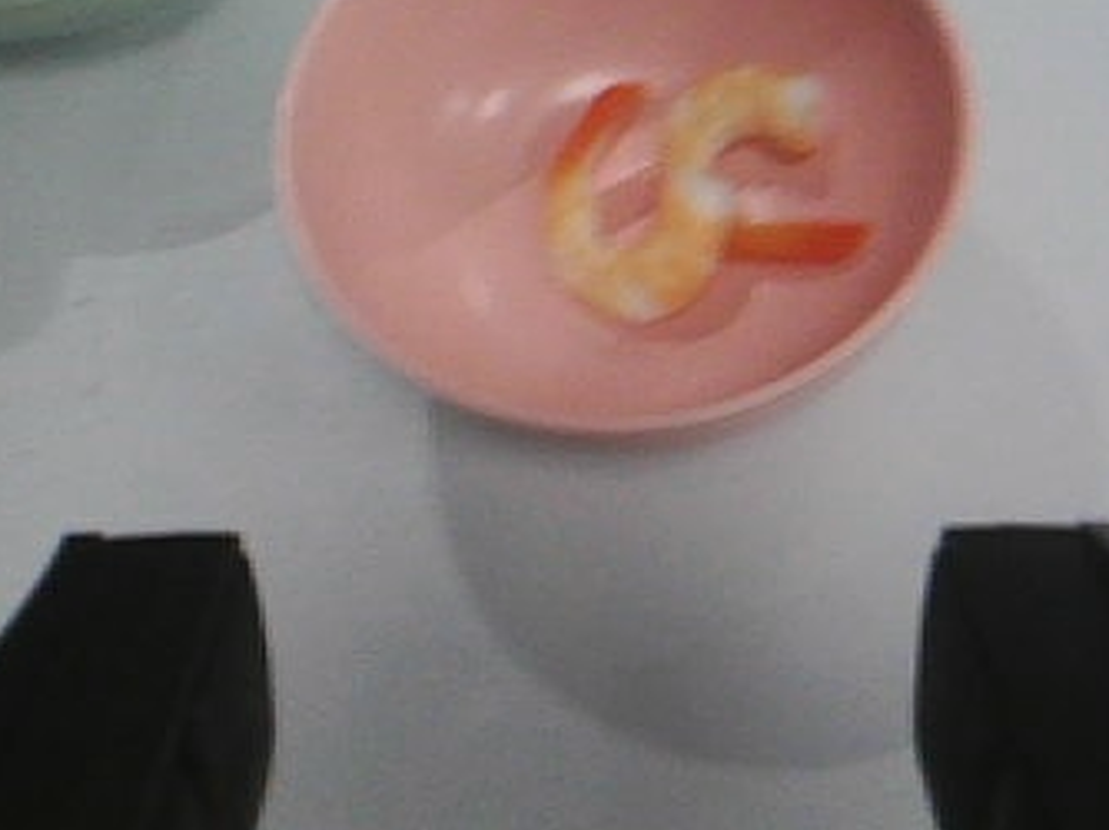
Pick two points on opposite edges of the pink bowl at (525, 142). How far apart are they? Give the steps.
True size: about 13.1 cm
Endpoints: (280, 142), (967, 142)
Apparent size = 967 - 280 = 687 px
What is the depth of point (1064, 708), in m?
0.093
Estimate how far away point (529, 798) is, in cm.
31.1
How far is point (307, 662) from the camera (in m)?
0.331
